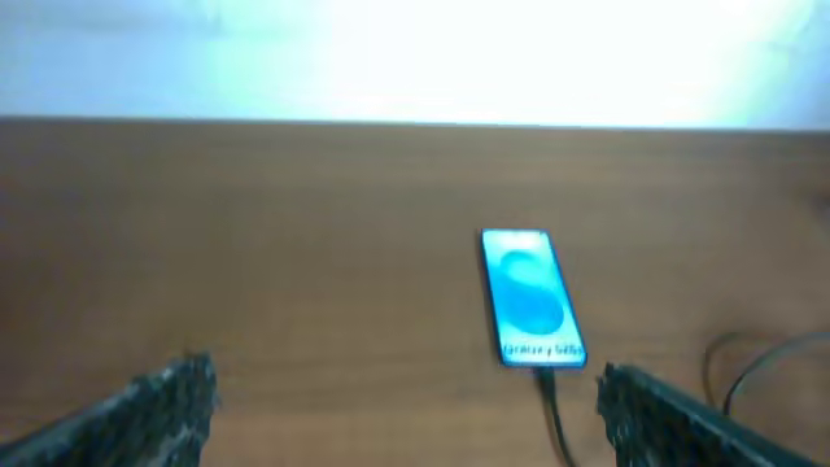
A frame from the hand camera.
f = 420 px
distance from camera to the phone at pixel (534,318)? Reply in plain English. From where the picture was taken, the phone at pixel (534,318) is about 15.0 in away.
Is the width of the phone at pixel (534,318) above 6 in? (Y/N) N.
